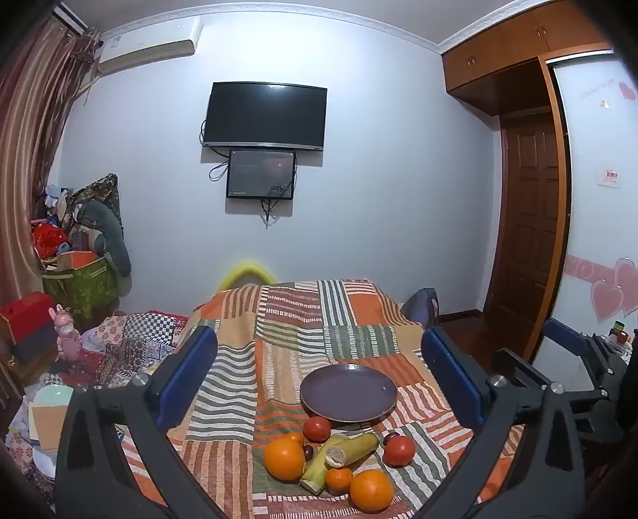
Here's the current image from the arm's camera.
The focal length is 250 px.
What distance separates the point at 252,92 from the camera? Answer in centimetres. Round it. The depth is 119 centimetres.
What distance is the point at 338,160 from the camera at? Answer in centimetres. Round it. The depth is 147 centimetres.
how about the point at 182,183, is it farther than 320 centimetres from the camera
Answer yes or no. no
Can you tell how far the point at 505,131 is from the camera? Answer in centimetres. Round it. I'd estimate 157 centimetres.
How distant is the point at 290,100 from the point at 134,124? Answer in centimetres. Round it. About 106 centimetres, straight-line.
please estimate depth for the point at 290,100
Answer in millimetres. 1252 millimetres from the camera.
